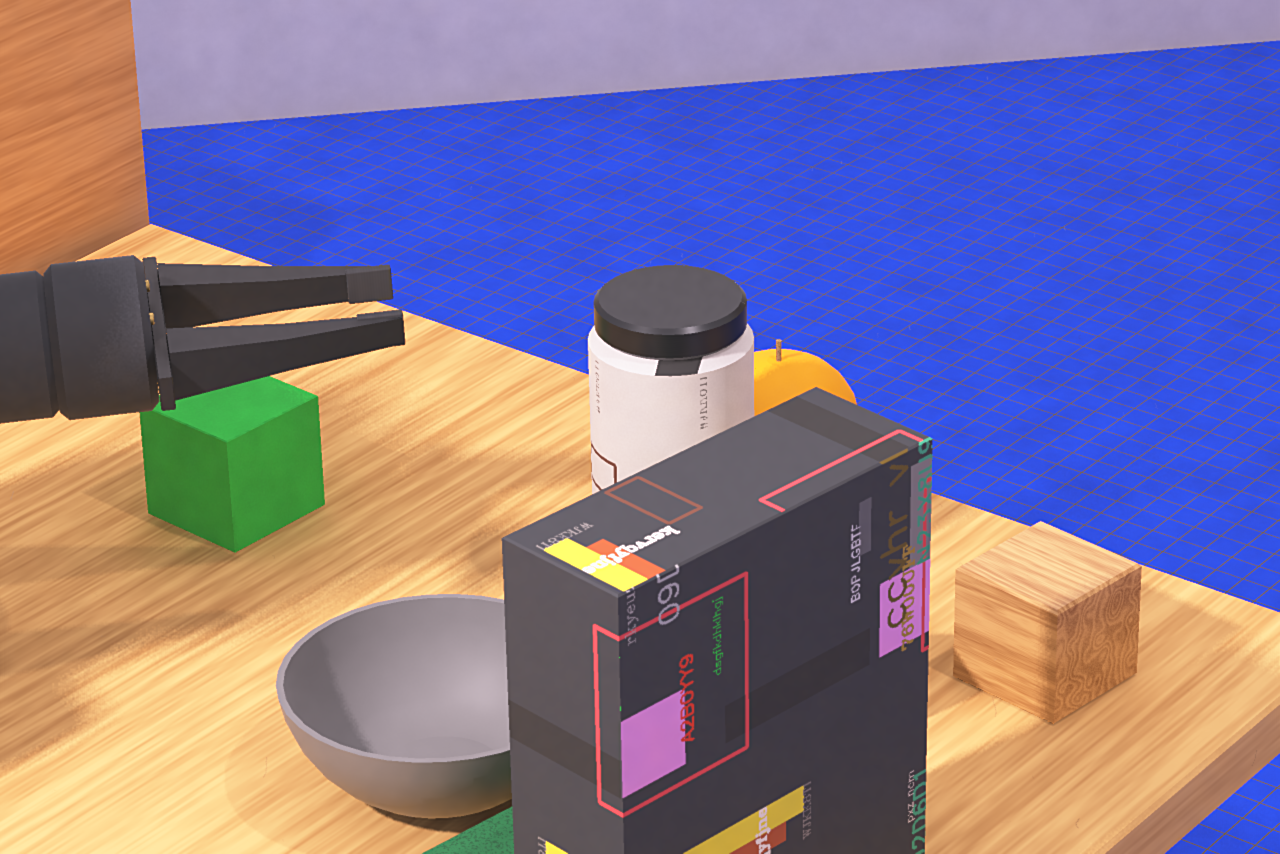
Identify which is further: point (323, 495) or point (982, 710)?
point (323, 495)

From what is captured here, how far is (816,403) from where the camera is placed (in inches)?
59.04

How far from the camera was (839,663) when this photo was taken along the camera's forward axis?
1.480 meters

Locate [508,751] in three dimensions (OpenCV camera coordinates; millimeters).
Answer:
(-52, 128, 1566)

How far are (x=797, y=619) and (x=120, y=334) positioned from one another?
331mm

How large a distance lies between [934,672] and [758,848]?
243 mm

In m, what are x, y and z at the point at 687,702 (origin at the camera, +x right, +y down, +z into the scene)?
(0.017, 0.099, 1.424)

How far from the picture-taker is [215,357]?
1.610 meters

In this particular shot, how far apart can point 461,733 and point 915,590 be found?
25.0 cm

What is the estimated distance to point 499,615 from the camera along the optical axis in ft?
5.473

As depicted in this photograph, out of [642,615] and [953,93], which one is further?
[953,93]

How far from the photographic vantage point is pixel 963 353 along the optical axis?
388.3 cm

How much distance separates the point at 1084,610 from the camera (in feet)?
5.427

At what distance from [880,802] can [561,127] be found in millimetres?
2898

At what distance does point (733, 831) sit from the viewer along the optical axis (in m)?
1.469

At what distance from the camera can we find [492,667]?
167.1 cm

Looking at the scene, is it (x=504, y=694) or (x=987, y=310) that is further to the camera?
(x=987, y=310)
